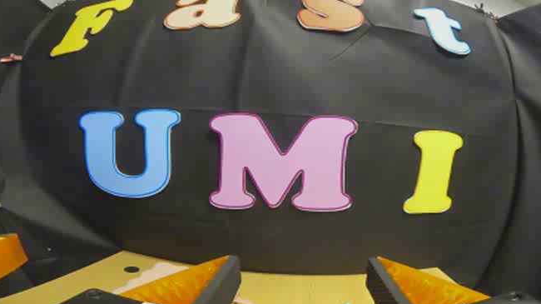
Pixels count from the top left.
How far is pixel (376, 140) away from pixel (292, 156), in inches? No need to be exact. 9in
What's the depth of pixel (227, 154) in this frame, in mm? 686mm
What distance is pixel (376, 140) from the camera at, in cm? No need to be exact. 67cm
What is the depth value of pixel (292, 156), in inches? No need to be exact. 27in
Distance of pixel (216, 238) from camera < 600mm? No
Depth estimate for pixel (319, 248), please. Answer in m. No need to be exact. 0.70m
